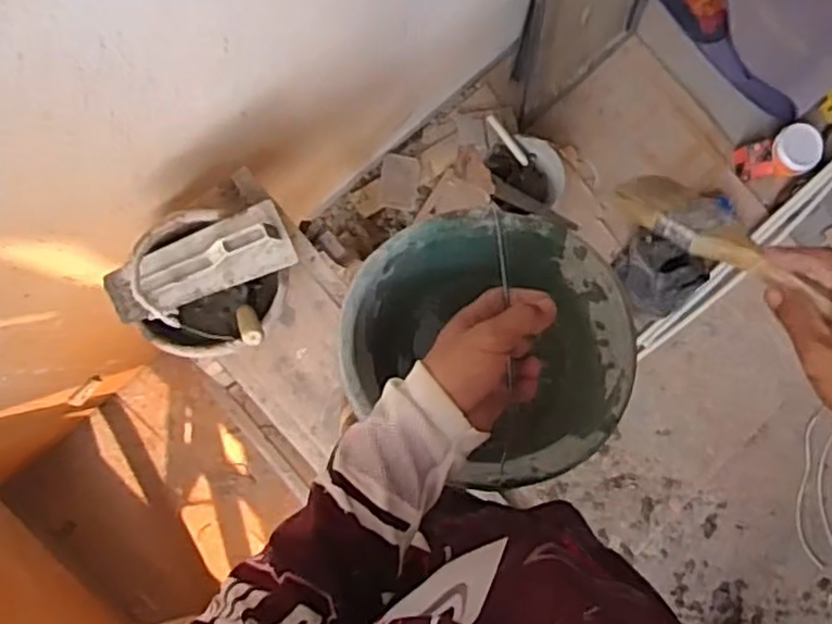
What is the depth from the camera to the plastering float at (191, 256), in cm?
123.1
